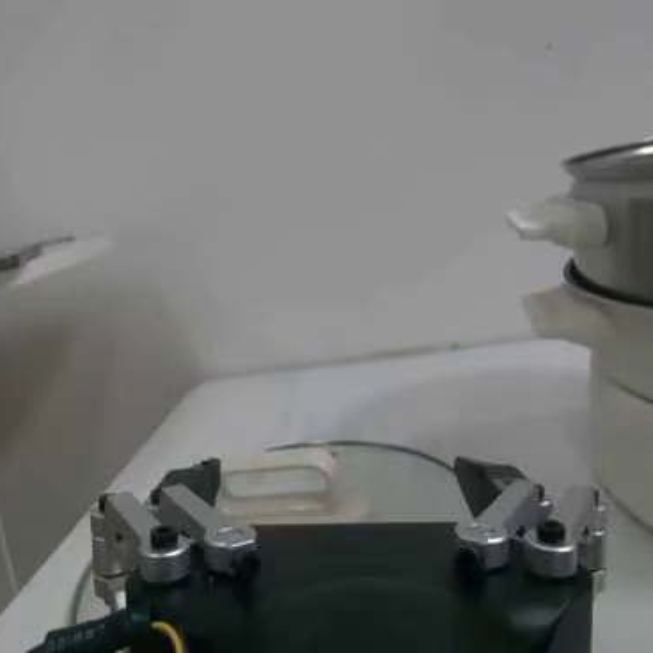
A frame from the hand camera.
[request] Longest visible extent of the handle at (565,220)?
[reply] 53mm
